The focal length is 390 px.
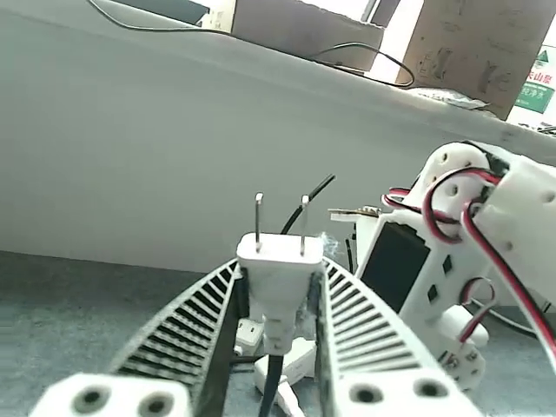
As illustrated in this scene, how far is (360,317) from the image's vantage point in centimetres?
9.7

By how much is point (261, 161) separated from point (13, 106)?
243 mm

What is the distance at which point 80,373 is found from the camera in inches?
11.35

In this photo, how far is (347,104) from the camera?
41.4 centimetres

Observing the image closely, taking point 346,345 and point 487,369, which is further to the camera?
point 487,369

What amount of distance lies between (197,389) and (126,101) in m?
0.360

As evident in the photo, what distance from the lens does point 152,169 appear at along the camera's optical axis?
1.364 feet

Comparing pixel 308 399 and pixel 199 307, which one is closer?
pixel 199 307

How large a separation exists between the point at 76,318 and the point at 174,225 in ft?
0.453

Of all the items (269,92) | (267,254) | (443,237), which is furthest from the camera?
(269,92)

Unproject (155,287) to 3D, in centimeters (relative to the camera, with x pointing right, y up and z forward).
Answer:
(-13.3, -8.4, 42.3)

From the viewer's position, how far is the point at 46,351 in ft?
0.986

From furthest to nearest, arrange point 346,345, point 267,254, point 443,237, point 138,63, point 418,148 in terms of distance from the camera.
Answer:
1. point 418,148
2. point 138,63
3. point 443,237
4. point 267,254
5. point 346,345

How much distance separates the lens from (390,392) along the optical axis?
7.2 centimetres

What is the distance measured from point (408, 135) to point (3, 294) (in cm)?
44.9

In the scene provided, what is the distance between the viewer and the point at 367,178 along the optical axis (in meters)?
0.481

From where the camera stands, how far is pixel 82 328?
0.334 m

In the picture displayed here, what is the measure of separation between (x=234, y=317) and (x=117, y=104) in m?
0.333

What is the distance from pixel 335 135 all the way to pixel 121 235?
0.265 metres

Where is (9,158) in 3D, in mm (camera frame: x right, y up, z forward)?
(-262, 49, 382)

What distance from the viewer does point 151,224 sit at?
438 mm

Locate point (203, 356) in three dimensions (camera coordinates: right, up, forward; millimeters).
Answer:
(-17, -33, 88)

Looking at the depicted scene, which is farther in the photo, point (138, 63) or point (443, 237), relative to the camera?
point (138, 63)
